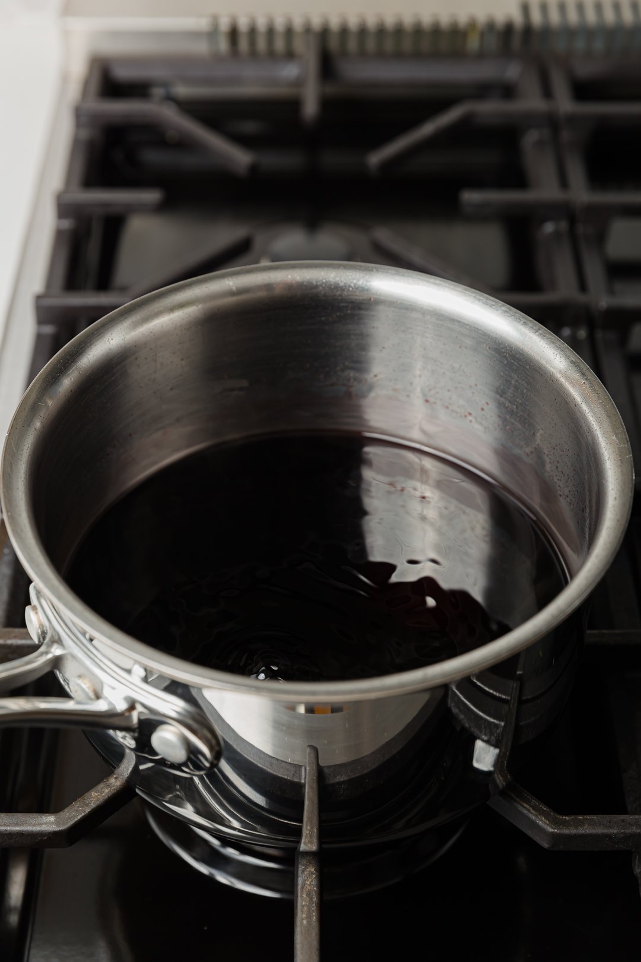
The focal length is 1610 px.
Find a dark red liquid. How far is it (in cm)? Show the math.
Location: (313, 561)
Edges: (75, 557), (559, 565)
Size in pixels = sqrt((559 - 75)^2 + (565 - 557)^2) = 484 px
Physical size ≈ 21.1 cm
Depth = focal length * physical size / size in pixels = 1610 * 21.1 / 484 = 70.2 cm
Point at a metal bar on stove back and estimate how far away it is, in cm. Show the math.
Location: (170, 126)
Edges: (82, 101), (254, 157)
Size in pixels = sqrt((254 - 82)^2 + (157 - 101)^2) = 181 px
Physical size ≈ 10.4 cm
Depth = focal length * physical size / size in pixels = 1610 * 10.4 / 181 = 92.5 cm
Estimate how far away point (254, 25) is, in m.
0.97
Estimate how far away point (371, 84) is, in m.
0.96
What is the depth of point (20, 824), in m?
0.62
